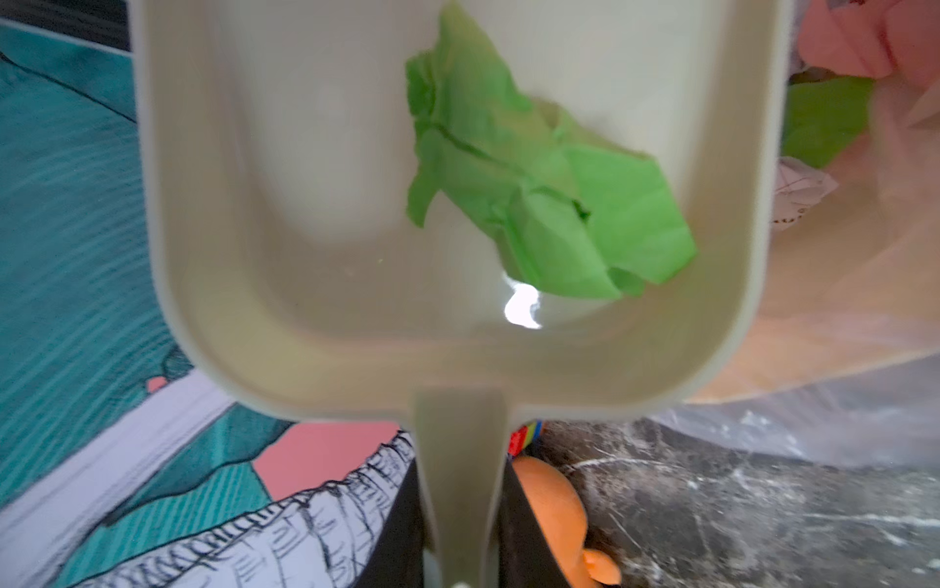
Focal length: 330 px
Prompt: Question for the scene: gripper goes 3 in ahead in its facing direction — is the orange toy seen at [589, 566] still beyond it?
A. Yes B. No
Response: A.

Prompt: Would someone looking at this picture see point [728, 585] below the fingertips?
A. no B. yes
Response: B.

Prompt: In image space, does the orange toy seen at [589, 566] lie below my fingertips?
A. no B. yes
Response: B.

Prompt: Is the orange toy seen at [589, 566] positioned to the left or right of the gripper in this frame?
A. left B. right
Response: B.

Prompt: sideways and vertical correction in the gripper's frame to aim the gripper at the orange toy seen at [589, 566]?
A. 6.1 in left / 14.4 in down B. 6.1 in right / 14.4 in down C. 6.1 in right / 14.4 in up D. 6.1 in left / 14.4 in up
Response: B.

